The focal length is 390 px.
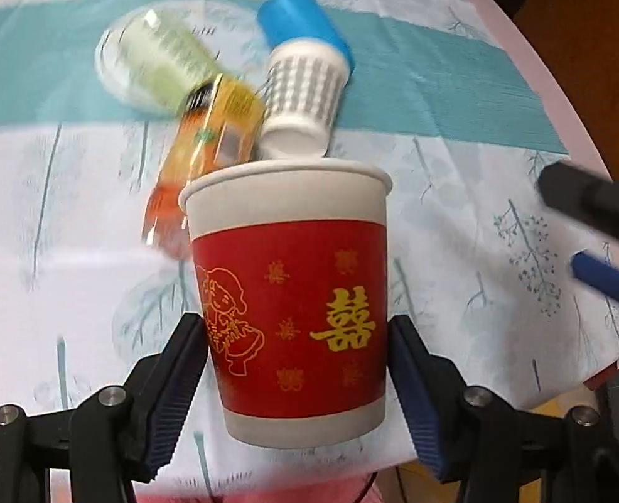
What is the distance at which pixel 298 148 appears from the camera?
0.313m

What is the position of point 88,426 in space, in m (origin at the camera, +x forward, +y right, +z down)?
(0.064, -0.044, 0.037)

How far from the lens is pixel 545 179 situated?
0.119m

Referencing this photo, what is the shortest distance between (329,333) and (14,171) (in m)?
0.316

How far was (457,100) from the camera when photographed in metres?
0.442

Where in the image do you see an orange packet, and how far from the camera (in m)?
(215, 139), 0.247 m

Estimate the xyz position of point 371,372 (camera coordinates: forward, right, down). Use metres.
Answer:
(0.103, 0.017, 0.034)

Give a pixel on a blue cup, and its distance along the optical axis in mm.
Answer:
(301,19), 336 mm

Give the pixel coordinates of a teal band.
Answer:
[434, 83]

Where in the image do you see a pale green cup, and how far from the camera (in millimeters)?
(158, 57), 272 millimeters

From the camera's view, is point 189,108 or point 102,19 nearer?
point 189,108

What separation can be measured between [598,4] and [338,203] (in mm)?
2359

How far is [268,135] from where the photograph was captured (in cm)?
30.1

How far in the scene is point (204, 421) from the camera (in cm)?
23.2

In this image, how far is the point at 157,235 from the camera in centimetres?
24.2

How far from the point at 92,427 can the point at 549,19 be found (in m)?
2.647

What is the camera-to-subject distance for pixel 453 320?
0.310m

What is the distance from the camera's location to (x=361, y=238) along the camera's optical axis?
100 millimetres

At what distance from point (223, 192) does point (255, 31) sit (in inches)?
15.36

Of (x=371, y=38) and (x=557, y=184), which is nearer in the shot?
(x=557, y=184)

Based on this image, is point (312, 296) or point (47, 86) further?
point (47, 86)
